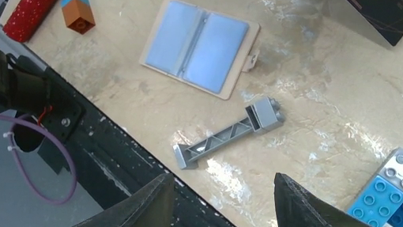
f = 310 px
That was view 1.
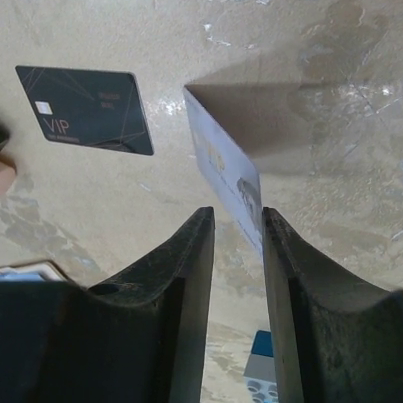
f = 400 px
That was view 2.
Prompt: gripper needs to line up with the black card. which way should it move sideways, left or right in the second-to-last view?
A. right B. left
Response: A.

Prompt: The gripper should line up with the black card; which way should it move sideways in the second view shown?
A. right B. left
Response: B.

